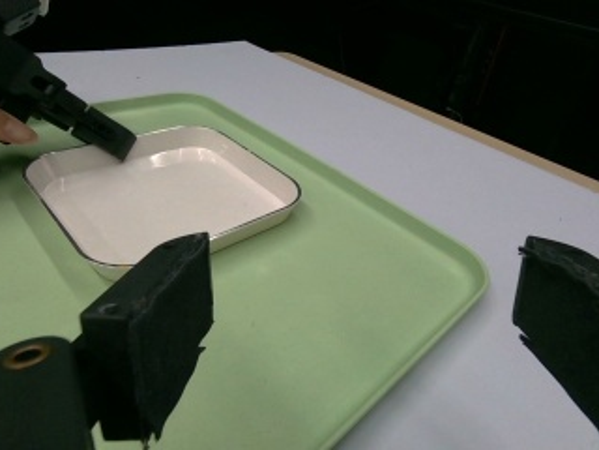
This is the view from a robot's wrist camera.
> Tell me the distance from the viewpoint to the tray at [347, 282].
(1) 6 inches (2) 10 inches (3) 15 inches
2
> How far from the camera would you say point [279, 332] is?
(1) 9 inches (2) 26 inches (3) 15 inches
1
> Given 6 inches, is point [517, 372] nearer the camera than that?
(1) Yes (2) No
2
> How far is the dish at [171, 188] from me, looking through this camera?
(1) 25 inches (2) 13 inches
2
> Can you tell how far point [296, 126] is from the camera?
(1) 18 inches (2) 10 inches
1
> what depth is point [124, 263] at
(1) 10 inches (2) 7 inches
1
> Along the viewing direction, how far away is point [270, 214]?
(1) 5 inches (2) 2 inches (3) 23 inches (4) 11 inches
4
> depth of point [324, 209]
(1) 3 inches (2) 12 inches (3) 25 inches (4) 6 inches
2
